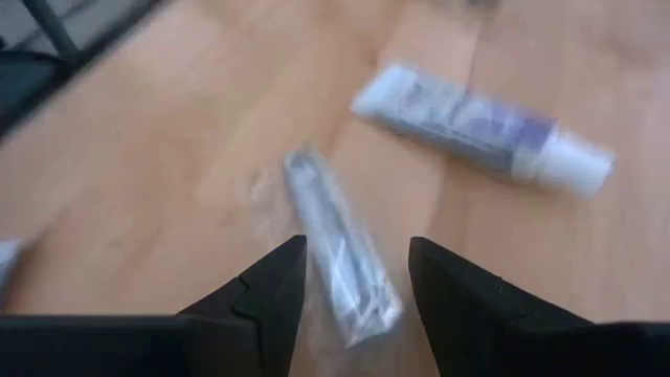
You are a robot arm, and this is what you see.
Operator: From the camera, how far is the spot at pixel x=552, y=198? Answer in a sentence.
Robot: That's 4.9 inches.
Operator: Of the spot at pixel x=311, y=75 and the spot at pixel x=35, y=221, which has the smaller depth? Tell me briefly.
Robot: The spot at pixel x=35, y=221, I think.
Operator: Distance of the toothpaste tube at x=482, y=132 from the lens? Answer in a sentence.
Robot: That's 5.1 inches.
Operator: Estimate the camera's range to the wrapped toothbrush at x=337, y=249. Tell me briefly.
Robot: Close to 4.4 inches.
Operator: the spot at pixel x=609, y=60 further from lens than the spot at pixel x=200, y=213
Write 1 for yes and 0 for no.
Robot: 1
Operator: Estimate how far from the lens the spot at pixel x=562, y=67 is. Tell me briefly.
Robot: Around 6.4 inches.
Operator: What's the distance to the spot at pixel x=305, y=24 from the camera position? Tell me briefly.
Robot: Roughly 7.6 inches.
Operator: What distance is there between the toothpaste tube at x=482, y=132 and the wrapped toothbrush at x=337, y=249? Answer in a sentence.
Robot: That's roughly 2.9 inches.
